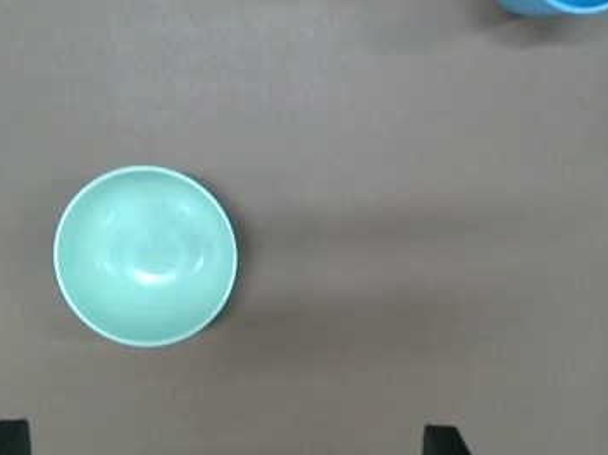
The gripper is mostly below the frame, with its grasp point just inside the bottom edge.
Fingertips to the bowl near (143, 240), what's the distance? 15in
